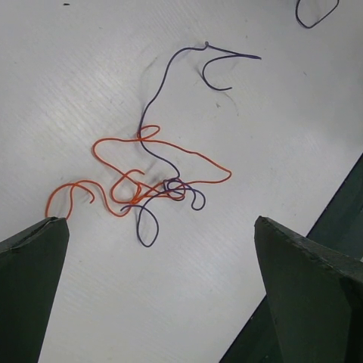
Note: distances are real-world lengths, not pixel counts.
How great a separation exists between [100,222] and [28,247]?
209 mm

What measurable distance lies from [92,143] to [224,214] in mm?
175

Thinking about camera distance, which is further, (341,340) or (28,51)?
(28,51)

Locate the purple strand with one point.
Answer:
[156,96]

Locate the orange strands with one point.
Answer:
[140,178]

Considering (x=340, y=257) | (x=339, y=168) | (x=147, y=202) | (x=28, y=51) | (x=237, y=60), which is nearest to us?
(x=340, y=257)

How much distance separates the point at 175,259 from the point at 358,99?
34.7cm

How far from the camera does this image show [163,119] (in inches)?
12.96

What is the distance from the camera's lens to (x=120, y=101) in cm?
30.5

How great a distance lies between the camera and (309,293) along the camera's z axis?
95mm

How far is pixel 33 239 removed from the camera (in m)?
0.110

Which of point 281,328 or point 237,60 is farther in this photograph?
point 237,60

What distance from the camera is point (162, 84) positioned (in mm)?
318

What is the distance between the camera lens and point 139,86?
0.312m

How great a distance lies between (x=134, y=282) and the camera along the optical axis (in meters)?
0.338

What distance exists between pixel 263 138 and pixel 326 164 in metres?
0.122

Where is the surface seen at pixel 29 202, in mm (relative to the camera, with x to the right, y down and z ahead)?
(-132, 18, 277)

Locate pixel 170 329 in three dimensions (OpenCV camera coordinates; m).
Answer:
(-0.013, 0.167, 0.369)

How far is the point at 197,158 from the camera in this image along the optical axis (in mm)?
356
